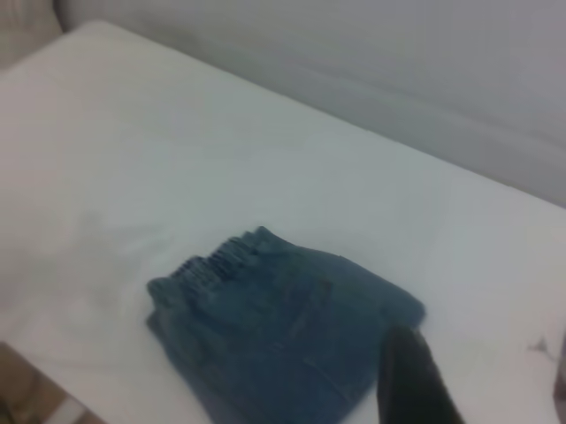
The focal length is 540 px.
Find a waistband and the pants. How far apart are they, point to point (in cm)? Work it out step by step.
Waistband: pixel (212, 265), depth ~ 65.3 cm
Pants: pixel (283, 327), depth ~ 61.5 cm
Gap in the image plane ~ 10.9 cm
Depth gap = 65.3 - 61.5 = 3.8 cm
Distance = sqrt(gap in the image plane**2 + depth gap**2) = sqrt(10.9**2 + 3.8**2) = 11.5 cm
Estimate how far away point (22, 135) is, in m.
0.847
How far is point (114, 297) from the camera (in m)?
0.660
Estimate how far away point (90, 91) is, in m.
0.915
